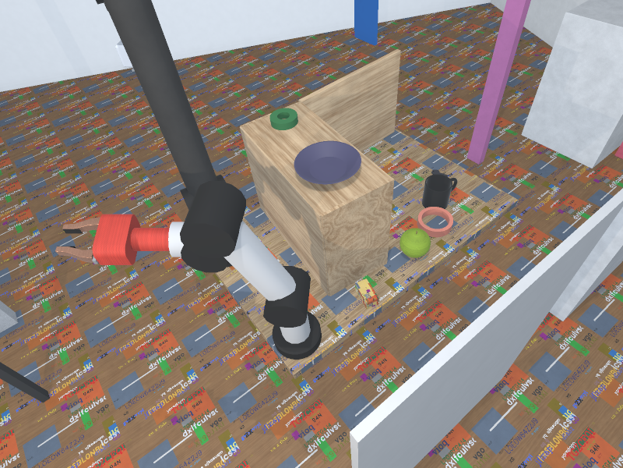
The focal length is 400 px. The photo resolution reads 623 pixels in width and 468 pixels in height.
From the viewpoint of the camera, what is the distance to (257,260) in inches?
27.56

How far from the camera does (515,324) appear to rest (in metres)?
0.99

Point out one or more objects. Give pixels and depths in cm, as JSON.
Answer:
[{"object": "mug", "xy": [438, 185], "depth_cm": 119.7}, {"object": "plate", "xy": [327, 162], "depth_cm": 90.3}, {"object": "box", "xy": [367, 293], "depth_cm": 98.4}]

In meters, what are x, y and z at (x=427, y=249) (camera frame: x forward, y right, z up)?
(1.043, 0.302, -0.039)

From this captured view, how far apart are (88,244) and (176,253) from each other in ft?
7.04

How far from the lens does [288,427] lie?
1.72 metres

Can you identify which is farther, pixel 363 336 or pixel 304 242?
pixel 363 336

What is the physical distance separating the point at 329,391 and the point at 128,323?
1123 millimetres

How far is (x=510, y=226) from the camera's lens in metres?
2.33

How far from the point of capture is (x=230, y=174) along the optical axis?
286.4 cm

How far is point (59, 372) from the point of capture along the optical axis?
1987mm

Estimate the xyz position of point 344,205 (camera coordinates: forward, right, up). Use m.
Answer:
(0.817, 0.067, 0.058)

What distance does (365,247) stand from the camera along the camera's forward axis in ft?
3.17

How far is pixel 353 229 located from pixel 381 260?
199mm

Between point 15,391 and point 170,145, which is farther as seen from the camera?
point 15,391

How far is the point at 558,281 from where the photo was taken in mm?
1032

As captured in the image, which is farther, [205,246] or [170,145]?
[170,145]

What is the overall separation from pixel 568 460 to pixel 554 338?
51.9cm
